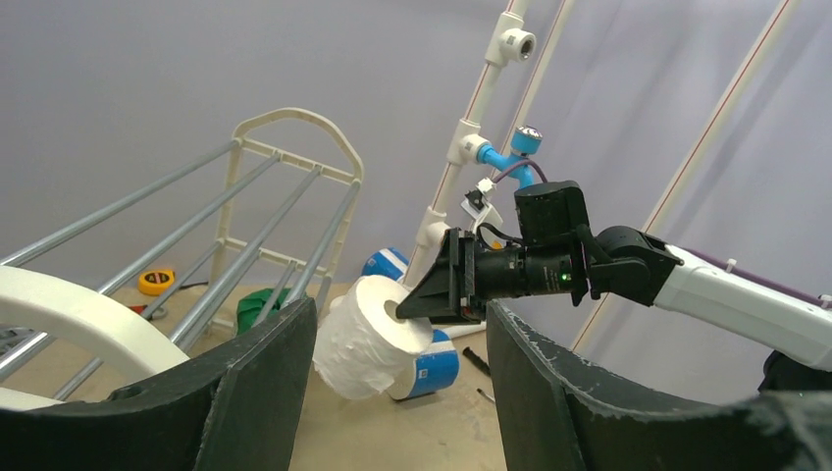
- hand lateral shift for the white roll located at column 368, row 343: left 4.9 centimeters
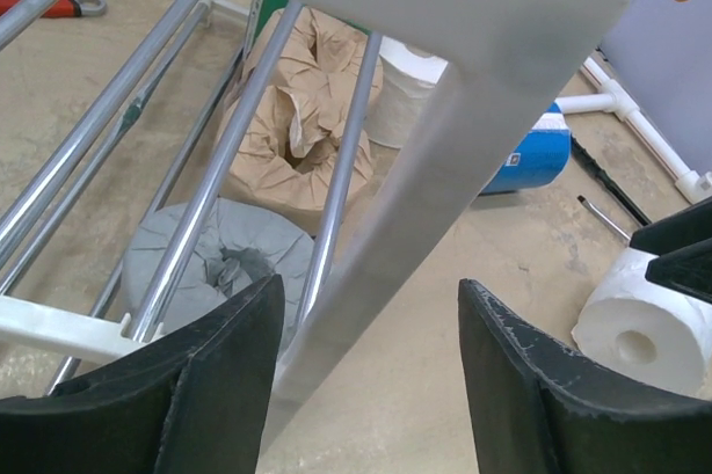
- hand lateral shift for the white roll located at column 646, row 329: right 22.7 centimeters
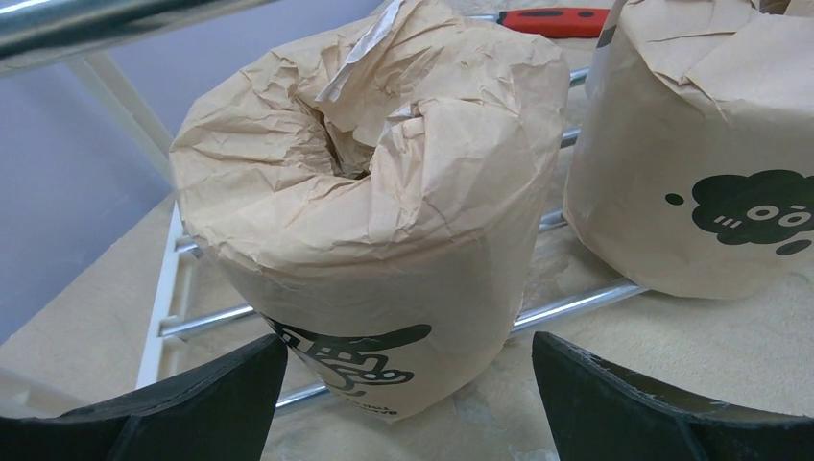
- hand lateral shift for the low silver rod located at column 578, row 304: right 8.9 centimeters
